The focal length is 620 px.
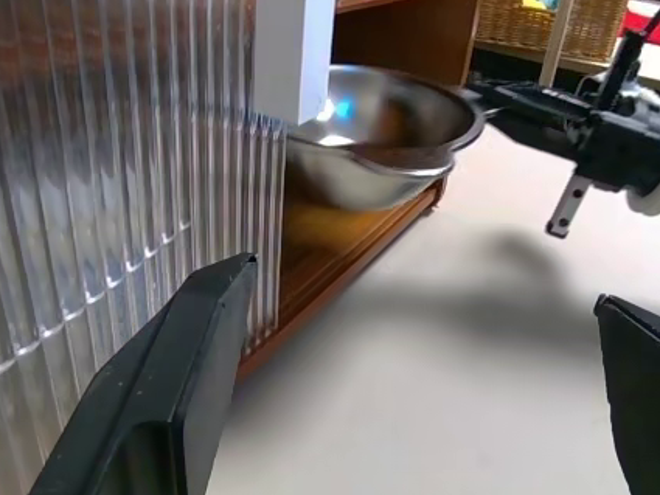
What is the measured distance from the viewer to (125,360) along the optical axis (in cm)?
7.7

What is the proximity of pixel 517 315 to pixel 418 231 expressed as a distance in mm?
108

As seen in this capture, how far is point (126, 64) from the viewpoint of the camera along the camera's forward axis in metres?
0.172

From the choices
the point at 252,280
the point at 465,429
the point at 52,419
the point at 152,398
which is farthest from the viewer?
the point at 465,429

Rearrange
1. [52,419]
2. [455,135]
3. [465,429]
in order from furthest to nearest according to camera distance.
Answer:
[455,135]
[465,429]
[52,419]

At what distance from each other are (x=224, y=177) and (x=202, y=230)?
21mm

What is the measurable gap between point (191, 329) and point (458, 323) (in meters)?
0.290

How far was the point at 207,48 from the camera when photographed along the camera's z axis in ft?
0.651

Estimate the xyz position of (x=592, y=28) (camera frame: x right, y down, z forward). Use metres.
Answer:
(0.431, -0.362, 0.970)

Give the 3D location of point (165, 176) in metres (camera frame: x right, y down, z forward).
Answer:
(-0.052, -0.023, 0.202)

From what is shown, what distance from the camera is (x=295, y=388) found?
0.997 ft

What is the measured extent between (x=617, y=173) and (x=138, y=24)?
0.949 feet

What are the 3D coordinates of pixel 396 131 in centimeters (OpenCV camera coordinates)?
(4.2, -7.4, 38.8)

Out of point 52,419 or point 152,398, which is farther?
point 52,419

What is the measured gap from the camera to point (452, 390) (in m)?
0.309

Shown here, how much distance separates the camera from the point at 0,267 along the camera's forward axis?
0.159 m

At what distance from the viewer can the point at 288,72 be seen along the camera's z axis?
8.48 inches

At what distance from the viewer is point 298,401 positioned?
0.976 ft

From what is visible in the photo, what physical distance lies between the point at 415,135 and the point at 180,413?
330 millimetres

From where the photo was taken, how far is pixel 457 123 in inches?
13.78

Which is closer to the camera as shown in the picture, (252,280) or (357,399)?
(252,280)

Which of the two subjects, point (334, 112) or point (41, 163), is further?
point (334, 112)

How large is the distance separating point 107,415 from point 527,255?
1.274 feet
